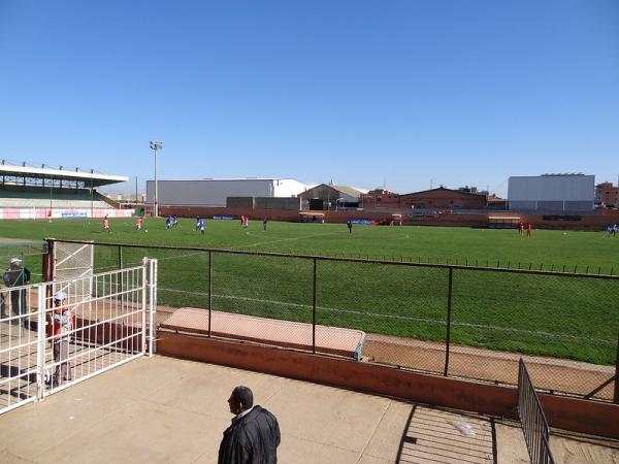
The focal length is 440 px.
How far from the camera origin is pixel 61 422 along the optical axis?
6.27m

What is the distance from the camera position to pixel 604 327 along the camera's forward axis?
11406mm

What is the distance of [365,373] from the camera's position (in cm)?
762

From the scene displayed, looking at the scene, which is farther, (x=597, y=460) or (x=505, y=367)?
(x=505, y=367)

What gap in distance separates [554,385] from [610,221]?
65.5 metres

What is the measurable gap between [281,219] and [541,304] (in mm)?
63839

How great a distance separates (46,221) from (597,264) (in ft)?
205

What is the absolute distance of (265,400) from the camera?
7191mm

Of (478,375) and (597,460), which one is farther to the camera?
(478,375)

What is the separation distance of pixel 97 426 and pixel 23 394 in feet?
5.96

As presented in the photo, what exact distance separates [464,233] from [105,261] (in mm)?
39790

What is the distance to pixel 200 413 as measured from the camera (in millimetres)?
6668

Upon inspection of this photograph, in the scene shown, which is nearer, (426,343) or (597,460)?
(597,460)

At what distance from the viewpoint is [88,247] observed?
37.1 feet

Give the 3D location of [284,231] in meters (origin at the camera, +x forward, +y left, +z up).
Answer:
(47.69, 2.76, 0.06)

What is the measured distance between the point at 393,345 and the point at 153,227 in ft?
148

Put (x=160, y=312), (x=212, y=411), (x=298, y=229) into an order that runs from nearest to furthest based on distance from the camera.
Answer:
(x=212, y=411) < (x=160, y=312) < (x=298, y=229)

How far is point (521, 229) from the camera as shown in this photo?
173 ft

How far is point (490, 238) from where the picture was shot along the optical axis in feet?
139

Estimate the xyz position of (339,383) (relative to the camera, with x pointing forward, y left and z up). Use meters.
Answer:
(7.80, -0.54, -2.70)

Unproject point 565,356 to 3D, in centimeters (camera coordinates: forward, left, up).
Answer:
(923, -542, -263)

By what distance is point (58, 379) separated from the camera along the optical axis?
7.40 m

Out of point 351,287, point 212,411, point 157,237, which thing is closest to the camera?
point 212,411
